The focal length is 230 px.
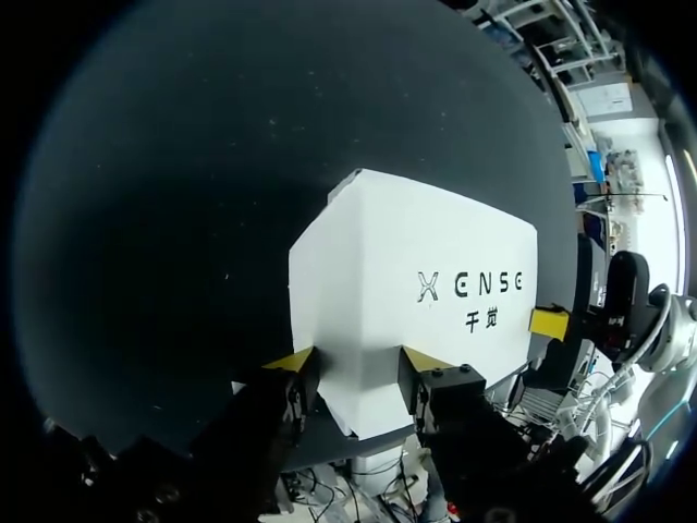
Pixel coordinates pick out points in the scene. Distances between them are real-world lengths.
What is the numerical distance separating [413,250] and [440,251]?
1.9 centimetres

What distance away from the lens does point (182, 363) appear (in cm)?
10.1

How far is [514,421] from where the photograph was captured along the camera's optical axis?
1.32 metres

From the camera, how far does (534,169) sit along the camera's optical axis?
0.26m

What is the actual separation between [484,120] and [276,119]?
0.770 feet

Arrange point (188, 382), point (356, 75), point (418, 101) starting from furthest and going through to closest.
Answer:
point (418, 101) > point (356, 75) > point (188, 382)

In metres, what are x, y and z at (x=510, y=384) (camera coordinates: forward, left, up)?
(1.183, -1.045, -0.791)

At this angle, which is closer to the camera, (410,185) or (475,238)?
(410,185)

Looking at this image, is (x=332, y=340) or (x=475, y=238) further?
(x=475, y=238)

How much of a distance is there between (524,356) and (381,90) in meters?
0.30

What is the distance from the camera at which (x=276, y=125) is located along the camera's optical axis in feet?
0.38

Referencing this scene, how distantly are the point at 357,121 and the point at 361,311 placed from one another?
0.13 m

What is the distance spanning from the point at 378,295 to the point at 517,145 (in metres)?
0.32

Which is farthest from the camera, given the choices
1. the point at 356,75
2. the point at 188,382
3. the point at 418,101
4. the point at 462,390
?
the point at 418,101

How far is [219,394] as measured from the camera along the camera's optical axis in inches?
4.38

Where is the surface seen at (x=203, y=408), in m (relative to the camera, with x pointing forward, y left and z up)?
(0.106, 0.104, -0.092)

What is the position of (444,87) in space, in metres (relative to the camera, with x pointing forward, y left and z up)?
(0.174, -0.091, 0.193)

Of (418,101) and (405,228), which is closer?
(405,228)

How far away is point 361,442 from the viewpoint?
0.16 m

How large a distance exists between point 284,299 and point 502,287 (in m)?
0.16

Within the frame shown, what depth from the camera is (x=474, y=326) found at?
14.0 centimetres

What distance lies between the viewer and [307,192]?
12.9 centimetres

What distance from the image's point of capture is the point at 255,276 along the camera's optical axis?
0.12m
